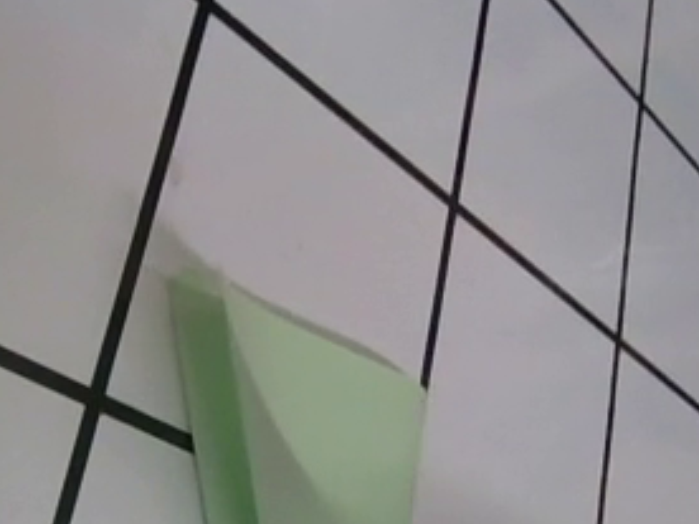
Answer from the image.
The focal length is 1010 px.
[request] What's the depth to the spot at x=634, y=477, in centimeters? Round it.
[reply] 36 centimeters.
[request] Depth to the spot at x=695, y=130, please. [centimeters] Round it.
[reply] 45 centimeters.
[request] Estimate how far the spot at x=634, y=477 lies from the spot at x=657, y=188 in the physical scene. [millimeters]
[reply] 116 millimeters.
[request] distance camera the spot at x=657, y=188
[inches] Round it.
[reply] 16 inches.
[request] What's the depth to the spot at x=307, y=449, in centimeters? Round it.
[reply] 24 centimeters.
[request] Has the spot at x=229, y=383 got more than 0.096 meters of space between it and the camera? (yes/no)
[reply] Yes.
